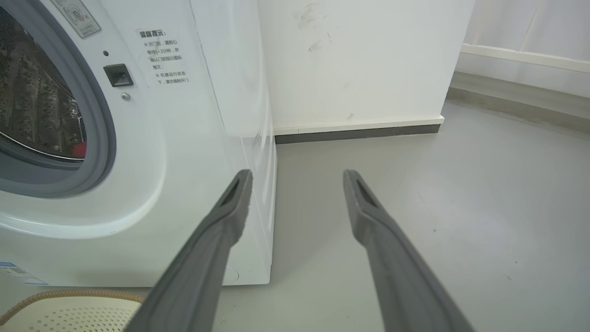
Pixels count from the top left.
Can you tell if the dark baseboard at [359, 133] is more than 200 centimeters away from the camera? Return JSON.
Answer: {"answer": false}
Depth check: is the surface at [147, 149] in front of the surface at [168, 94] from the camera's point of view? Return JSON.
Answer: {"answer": false}
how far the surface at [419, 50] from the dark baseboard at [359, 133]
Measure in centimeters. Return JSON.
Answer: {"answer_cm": 36.2}
